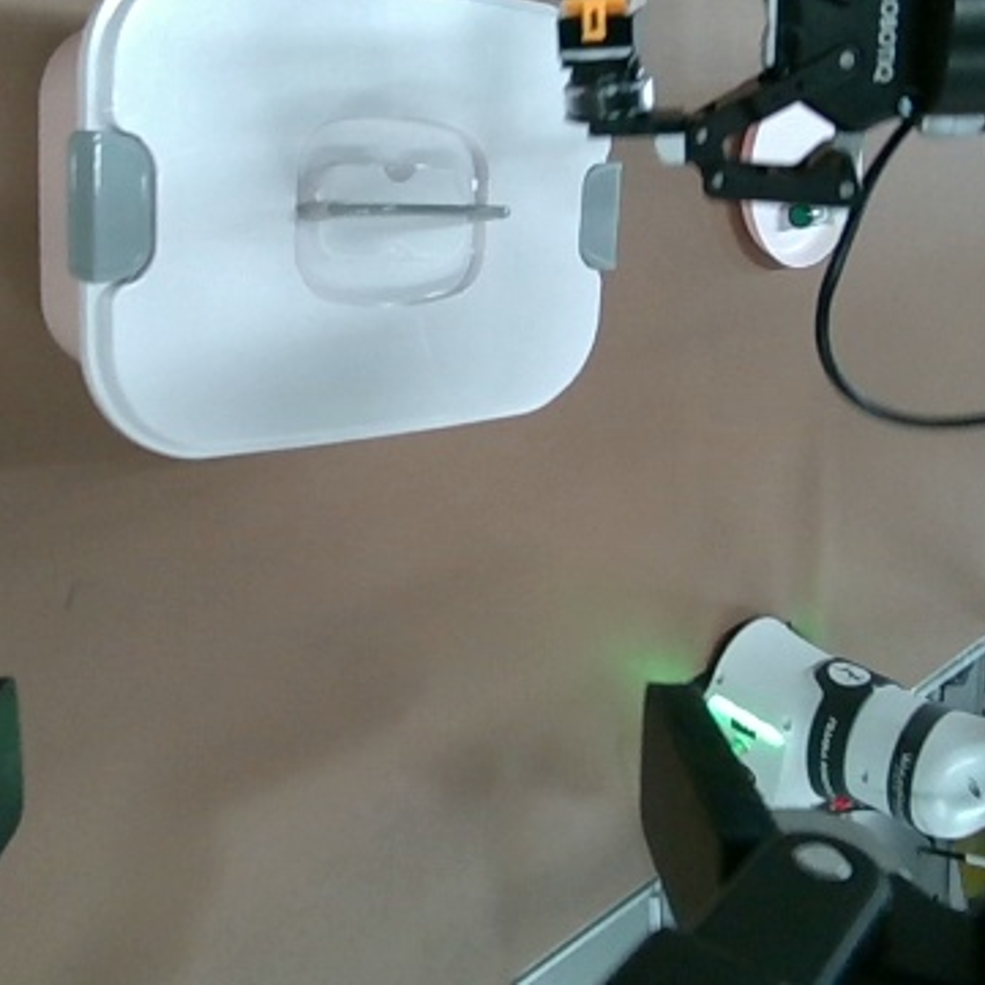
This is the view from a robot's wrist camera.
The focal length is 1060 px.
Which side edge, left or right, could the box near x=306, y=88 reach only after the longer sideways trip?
right

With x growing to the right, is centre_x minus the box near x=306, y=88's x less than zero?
no

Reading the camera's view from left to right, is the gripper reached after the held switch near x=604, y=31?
no

